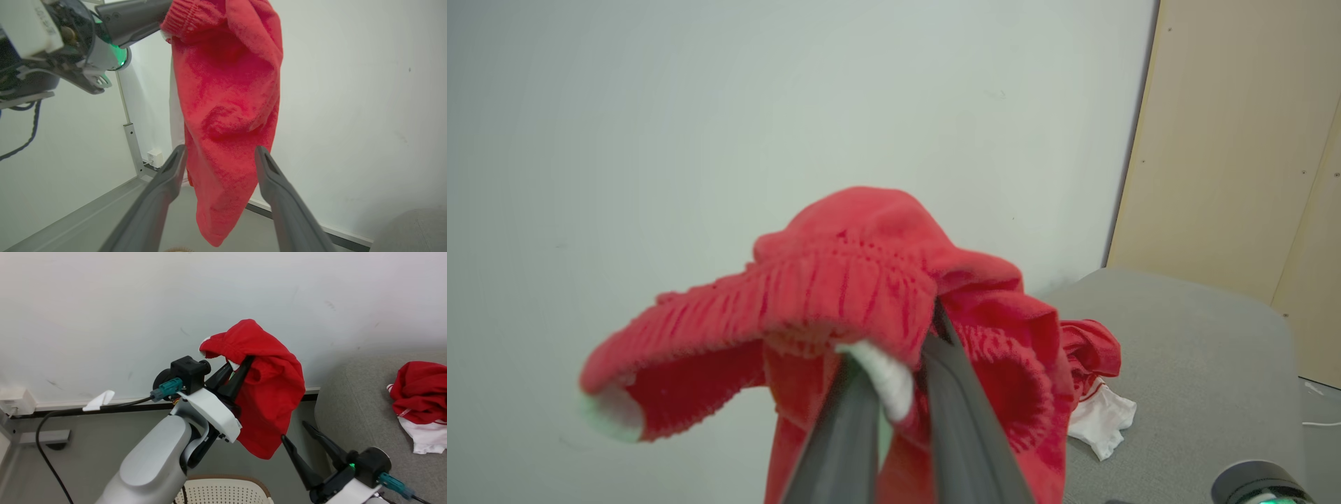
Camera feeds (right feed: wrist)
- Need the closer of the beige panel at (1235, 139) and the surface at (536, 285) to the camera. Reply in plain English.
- Comparing the beige panel at (1235, 139) with the surface at (536, 285), the nearer to the camera is the surface at (536, 285).
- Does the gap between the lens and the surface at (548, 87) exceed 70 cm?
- No.
